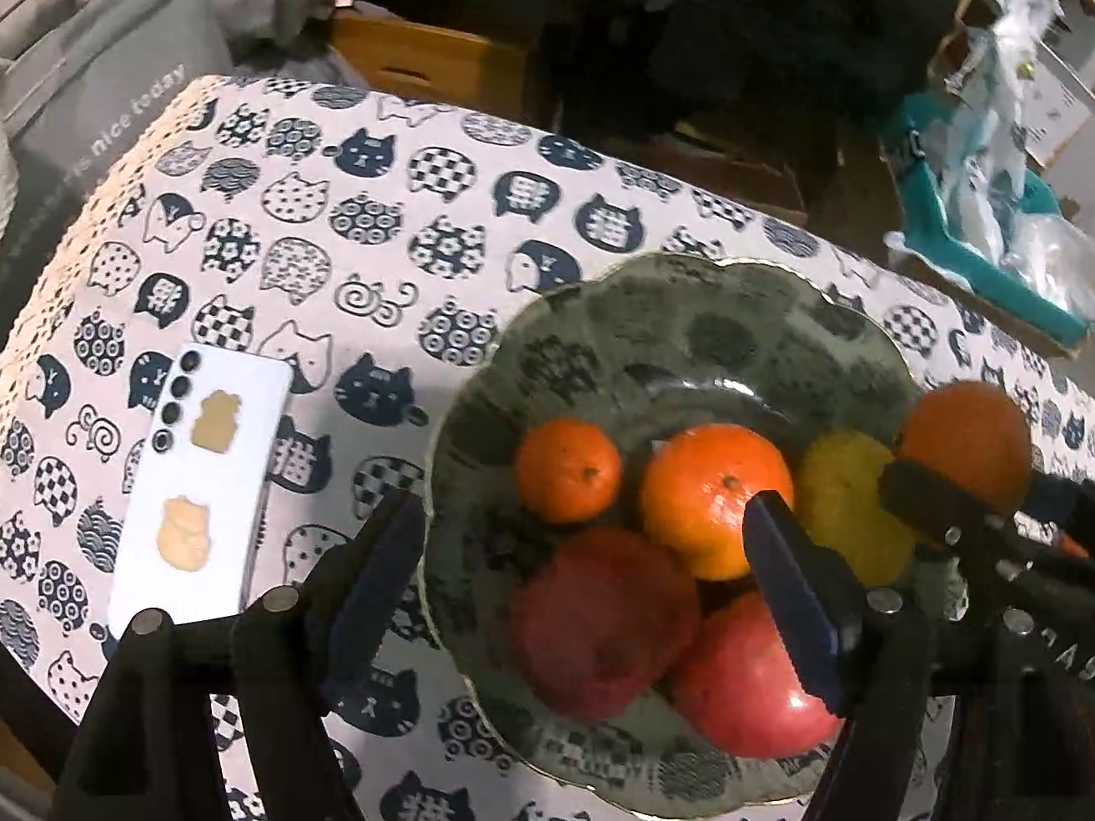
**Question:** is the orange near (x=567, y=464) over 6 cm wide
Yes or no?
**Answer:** no

